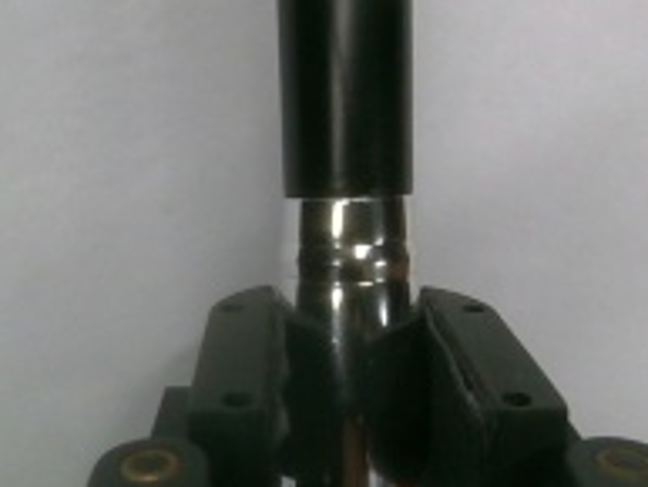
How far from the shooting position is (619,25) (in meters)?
0.145

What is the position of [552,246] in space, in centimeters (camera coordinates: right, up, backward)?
(4.3, -0.1, -14.2)

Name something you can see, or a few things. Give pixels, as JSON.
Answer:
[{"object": "black handle", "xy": [344, 55]}]

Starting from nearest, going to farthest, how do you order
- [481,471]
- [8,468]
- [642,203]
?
[481,471] < [8,468] < [642,203]

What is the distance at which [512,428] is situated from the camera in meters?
0.073

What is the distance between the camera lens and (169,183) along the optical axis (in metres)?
0.126

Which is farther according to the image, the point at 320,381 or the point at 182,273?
the point at 182,273

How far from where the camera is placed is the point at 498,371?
0.081m

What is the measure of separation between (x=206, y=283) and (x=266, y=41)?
0.044m

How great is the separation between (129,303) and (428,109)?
64 mm

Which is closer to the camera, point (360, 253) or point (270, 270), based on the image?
point (360, 253)

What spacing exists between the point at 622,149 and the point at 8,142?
0.370 ft

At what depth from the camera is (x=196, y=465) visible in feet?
0.223

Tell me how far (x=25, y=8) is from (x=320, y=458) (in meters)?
0.088

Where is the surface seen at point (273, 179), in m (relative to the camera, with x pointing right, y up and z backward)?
(-0.009, 0.011, -0.130)

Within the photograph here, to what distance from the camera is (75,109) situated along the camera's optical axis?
0.403 ft

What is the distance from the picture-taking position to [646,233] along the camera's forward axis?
0.481 ft

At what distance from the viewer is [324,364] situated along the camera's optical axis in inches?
3.45
